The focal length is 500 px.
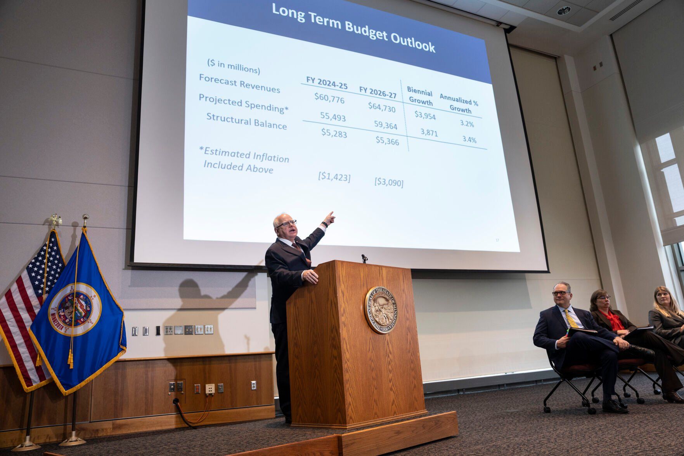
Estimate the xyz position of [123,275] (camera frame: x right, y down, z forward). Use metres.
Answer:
(-1.72, 0.38, 3.91)

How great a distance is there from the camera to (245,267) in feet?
13.7

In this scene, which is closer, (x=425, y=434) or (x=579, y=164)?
(x=425, y=434)

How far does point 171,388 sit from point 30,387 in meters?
0.92

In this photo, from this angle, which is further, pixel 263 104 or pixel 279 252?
pixel 263 104

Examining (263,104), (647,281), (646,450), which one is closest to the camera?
(646,450)

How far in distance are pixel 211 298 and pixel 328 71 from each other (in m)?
2.51

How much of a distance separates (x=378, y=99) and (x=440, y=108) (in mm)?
832

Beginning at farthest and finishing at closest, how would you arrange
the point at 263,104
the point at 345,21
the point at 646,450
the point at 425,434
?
the point at 345,21 → the point at 263,104 → the point at 425,434 → the point at 646,450

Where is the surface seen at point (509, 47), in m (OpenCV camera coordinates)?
(2.36, -2.53, 6.98)

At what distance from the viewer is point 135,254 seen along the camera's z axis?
384 centimetres

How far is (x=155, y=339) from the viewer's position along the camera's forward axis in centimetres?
388

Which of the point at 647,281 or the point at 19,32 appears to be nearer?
the point at 19,32

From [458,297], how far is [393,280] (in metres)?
2.79

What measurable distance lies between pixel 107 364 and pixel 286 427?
1493mm

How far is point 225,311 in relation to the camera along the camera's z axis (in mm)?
4184

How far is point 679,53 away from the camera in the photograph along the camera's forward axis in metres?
6.37

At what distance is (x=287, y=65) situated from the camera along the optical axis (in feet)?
15.7

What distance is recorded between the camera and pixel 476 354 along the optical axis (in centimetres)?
542

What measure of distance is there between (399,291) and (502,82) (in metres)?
4.45

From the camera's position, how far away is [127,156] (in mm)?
4207

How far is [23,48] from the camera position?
4098 millimetres

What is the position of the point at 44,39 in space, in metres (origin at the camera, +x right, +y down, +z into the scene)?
(-2.52, -1.59, 4.19)
